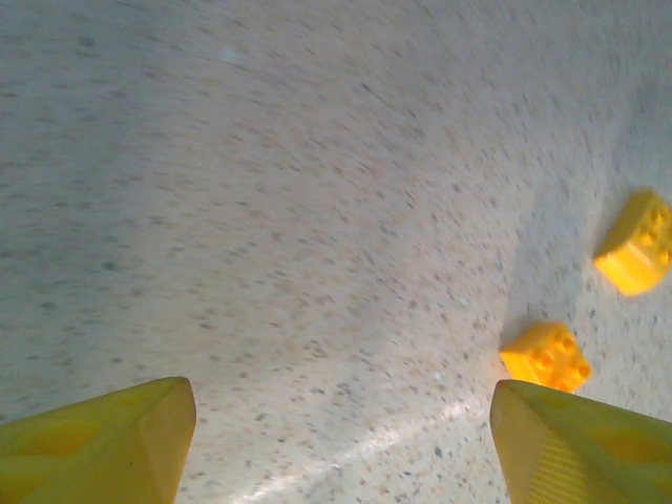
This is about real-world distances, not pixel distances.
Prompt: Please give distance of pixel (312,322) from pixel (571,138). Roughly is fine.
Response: The real-world distance between pixel (312,322) and pixel (571,138) is approximately 0.20 m.

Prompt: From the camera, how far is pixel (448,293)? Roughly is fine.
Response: The camera sees pixel (448,293) at a depth of 0.22 m.

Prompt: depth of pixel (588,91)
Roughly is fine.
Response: Relative to the camera, pixel (588,91) sits at a depth of 0.27 m.

